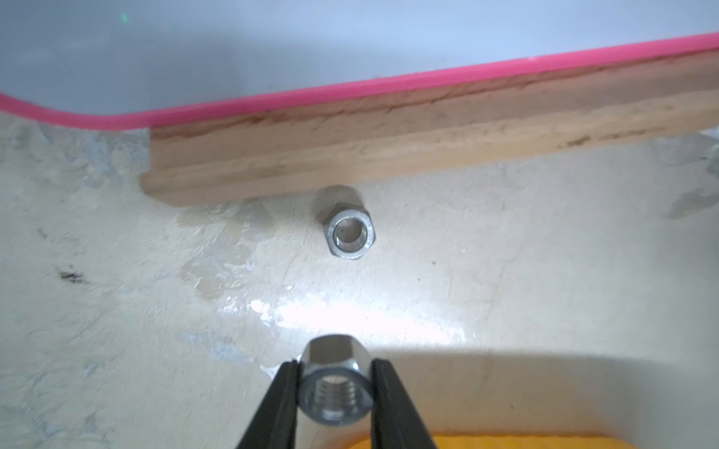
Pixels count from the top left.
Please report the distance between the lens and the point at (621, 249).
~167 mm
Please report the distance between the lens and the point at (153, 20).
~111 mm
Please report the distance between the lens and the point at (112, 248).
~130 mm
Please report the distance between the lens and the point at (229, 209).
~134 mm
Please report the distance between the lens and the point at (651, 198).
~161 mm
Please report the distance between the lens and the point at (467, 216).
~151 mm
